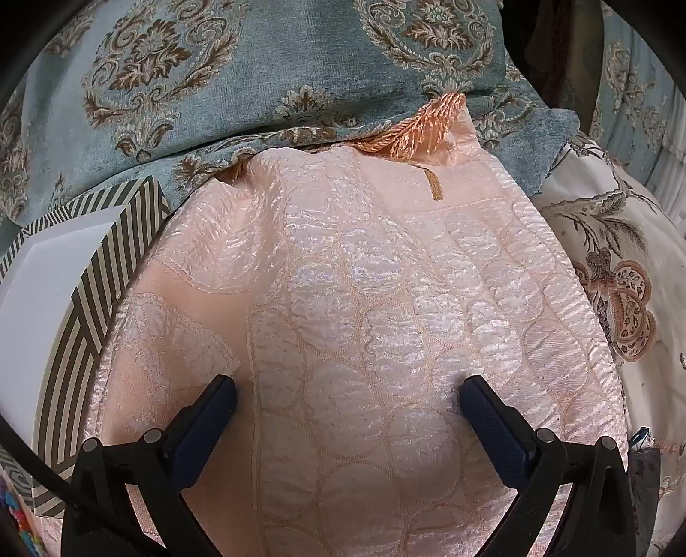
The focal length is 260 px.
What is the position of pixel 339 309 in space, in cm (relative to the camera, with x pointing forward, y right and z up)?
(11.9, -0.2, -0.2)

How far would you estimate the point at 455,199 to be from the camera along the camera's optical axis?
0.171 metres

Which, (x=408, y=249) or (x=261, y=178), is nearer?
(x=408, y=249)

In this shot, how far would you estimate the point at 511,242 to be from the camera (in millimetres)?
148

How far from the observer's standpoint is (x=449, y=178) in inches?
7.23

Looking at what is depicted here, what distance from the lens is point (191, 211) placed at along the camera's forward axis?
0.479 ft

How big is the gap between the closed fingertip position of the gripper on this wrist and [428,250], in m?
0.082

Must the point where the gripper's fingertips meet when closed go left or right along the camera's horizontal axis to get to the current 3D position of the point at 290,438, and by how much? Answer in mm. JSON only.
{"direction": "left", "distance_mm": 22}

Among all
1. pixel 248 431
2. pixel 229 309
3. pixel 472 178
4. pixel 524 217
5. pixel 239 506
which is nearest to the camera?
pixel 239 506

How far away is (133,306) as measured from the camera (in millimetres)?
101

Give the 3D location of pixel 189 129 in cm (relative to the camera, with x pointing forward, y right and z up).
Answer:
(17.9, -14.9, 16.8)

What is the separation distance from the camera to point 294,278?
119 millimetres

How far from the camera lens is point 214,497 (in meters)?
0.073

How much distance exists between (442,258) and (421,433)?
9.4 centimetres

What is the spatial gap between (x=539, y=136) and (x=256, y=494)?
369 mm

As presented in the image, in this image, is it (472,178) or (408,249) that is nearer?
(408,249)

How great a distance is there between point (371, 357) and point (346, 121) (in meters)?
0.233

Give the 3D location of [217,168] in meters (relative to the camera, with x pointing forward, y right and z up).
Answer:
(0.166, -0.098, 0.104)

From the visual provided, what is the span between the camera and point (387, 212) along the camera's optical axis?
0.151 metres

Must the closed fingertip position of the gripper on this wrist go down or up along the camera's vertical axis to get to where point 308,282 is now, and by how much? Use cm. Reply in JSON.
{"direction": "up", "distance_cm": 4.6}

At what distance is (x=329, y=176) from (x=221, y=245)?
79 mm

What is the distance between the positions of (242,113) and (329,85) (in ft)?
0.274

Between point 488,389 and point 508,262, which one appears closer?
point 488,389

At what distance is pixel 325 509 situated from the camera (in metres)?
0.072

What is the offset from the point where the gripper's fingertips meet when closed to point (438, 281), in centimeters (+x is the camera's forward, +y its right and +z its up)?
(0.3, 4.8, 4.8)

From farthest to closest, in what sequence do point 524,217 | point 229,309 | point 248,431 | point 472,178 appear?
point 472,178 → point 524,217 → point 229,309 → point 248,431

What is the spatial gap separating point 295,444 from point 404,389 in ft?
0.159
